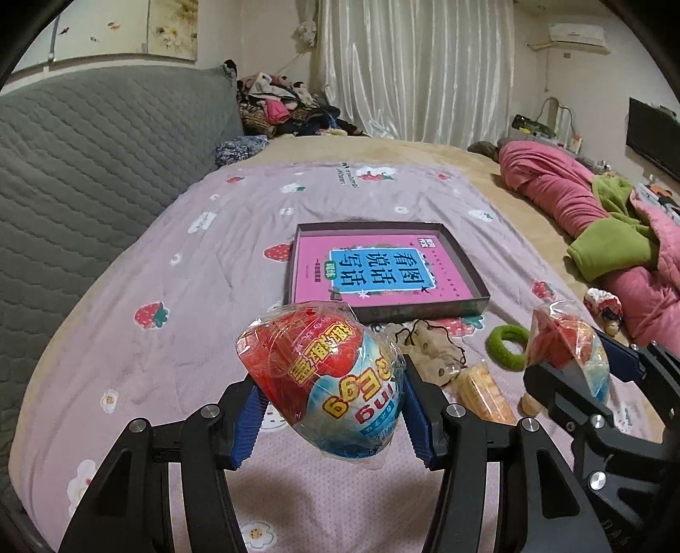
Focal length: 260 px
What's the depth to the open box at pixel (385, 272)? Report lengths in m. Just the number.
0.435
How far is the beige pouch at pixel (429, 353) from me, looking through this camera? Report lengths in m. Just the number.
0.285
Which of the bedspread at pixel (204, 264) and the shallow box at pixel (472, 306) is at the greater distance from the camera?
bedspread
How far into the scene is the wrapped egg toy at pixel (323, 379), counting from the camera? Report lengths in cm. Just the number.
8.4
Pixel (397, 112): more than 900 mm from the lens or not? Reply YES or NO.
YES
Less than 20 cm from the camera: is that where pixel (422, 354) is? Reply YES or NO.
NO
